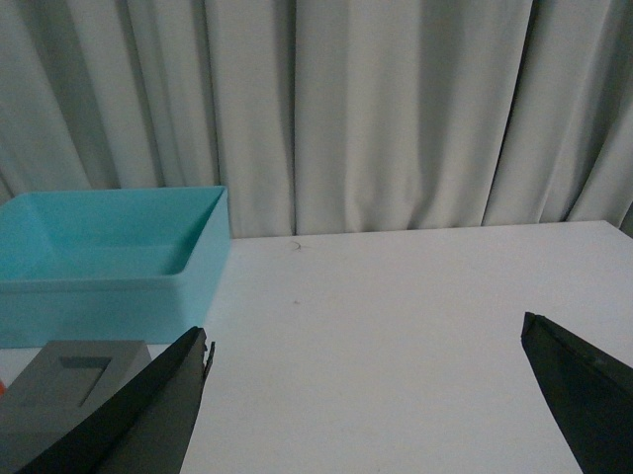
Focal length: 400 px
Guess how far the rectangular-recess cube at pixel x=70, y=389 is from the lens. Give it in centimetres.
31.6 centimetres
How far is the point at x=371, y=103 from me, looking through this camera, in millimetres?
545 millimetres
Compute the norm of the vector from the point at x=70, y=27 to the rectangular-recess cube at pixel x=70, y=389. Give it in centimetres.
43.5 centimetres
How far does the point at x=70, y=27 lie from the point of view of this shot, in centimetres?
48.4 centimetres
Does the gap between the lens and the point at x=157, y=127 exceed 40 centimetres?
yes
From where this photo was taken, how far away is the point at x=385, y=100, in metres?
0.546 metres
